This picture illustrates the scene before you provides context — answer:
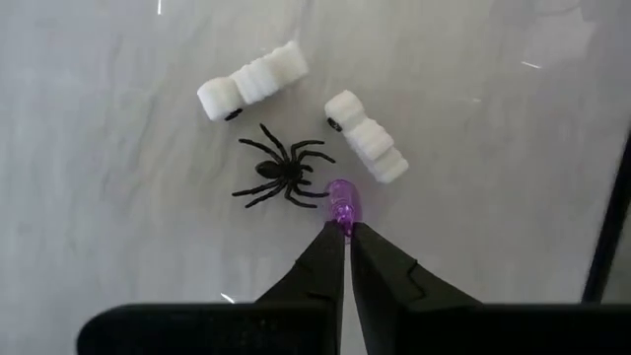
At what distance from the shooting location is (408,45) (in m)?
0.12

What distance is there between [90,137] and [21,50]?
28mm

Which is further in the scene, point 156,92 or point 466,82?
point 466,82

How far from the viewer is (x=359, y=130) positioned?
0.11m

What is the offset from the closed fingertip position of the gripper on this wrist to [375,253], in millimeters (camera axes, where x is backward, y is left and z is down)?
(29, -4, -1)

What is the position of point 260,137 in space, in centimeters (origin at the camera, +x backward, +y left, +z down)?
(-11.0, 2.0, -1.5)

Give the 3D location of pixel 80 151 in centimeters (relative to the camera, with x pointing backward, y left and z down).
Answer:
(-9.8, 7.4, -0.9)

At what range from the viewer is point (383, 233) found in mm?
128

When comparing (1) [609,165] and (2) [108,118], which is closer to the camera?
(2) [108,118]

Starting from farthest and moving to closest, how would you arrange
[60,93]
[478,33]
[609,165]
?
[609,165], [478,33], [60,93]

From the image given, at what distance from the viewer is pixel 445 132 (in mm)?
127

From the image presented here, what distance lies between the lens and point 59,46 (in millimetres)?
92

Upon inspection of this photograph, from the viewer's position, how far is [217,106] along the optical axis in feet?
0.32

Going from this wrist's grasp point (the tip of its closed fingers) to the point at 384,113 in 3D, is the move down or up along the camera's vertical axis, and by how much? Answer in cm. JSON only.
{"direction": "up", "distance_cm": 4.4}

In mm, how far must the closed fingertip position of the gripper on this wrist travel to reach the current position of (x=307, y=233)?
18

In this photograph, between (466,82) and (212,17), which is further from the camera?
(466,82)

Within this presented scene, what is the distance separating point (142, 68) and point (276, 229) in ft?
0.22

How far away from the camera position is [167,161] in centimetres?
10.4

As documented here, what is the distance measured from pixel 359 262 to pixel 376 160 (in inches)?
1.42

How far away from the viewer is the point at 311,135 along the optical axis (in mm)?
114

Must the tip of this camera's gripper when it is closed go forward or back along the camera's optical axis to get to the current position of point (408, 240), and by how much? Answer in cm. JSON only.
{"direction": "forward", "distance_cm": 2.2}

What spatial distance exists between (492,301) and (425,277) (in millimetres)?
111

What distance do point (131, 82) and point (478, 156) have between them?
0.13 m

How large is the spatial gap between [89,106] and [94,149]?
0.043ft

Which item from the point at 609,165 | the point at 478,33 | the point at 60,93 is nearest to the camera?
the point at 60,93

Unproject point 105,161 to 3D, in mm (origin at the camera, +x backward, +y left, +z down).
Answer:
(-100, 67, -6)

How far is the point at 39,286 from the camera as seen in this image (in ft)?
0.33
